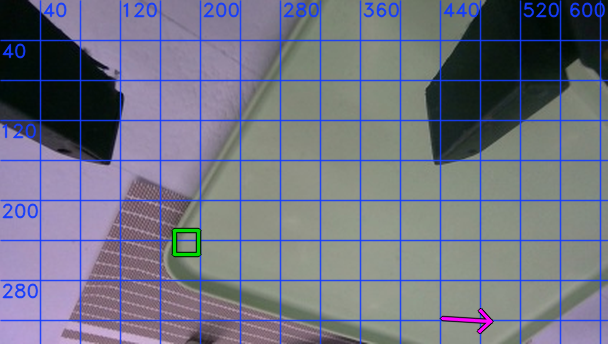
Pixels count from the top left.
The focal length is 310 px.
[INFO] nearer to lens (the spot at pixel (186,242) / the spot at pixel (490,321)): the spot at pixel (186,242)
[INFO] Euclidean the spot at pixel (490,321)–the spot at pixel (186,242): 31.7 cm
